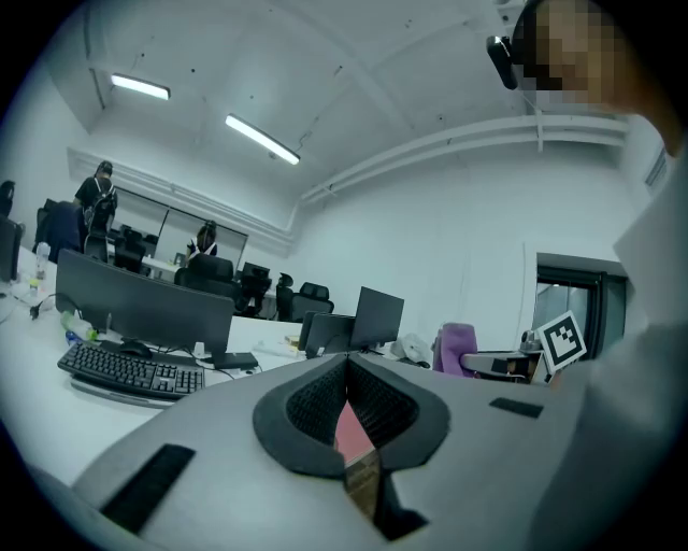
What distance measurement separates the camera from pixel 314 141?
221.2cm

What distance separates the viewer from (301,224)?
12.177 ft

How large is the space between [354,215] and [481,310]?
2.123 metres

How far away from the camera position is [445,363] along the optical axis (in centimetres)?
21.7

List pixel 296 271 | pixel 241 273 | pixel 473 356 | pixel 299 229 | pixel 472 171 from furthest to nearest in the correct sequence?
pixel 299 229 → pixel 296 271 → pixel 241 273 → pixel 472 171 → pixel 473 356

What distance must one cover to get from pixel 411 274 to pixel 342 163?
2.347 m

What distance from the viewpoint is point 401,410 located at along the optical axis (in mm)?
59

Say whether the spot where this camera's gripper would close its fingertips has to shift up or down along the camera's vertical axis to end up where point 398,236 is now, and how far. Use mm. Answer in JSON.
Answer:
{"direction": "up", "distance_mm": 513}

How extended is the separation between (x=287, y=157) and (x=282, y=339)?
94.88 inches

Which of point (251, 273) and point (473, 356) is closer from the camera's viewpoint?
point (473, 356)

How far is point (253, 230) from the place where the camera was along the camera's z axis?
314.8 cm

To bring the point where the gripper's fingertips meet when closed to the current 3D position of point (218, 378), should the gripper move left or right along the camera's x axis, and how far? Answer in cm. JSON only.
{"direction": "left", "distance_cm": 45.1}

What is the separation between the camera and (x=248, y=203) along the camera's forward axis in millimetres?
2792

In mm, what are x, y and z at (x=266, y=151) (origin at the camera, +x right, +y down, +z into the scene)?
(-1488, -2319, 2430)

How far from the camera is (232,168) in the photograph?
2.451 m

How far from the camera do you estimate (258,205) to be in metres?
2.917

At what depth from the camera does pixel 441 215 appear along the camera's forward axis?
151.9 cm

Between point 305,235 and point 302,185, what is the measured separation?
1132 millimetres

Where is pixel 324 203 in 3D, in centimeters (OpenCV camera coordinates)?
(-46.4, -153.6, 332.7)

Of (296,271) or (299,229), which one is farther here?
(299,229)

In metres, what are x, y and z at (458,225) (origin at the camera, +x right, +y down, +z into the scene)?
(1.106, -0.487, 1.374)

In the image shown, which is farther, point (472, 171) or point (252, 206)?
point (252, 206)

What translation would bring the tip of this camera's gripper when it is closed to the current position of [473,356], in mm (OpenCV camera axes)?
(186, 71, 84)

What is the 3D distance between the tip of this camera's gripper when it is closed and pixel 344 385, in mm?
26

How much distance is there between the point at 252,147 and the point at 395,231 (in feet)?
9.979

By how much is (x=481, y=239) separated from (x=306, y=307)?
6.376 ft

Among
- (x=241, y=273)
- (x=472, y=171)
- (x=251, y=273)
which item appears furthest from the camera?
(x=241, y=273)
